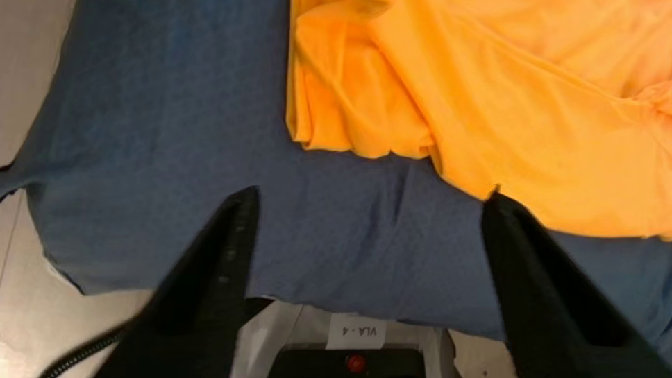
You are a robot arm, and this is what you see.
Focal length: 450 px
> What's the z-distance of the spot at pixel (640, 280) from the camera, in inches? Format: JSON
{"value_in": 18.2}
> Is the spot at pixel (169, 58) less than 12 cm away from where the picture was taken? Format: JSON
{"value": false}
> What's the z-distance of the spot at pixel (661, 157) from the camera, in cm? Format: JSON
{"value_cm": 43.8}
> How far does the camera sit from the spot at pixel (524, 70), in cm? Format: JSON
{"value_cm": 35.2}
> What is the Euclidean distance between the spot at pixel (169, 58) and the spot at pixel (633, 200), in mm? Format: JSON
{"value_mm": 406}
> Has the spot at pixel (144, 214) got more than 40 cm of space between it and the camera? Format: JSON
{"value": false}
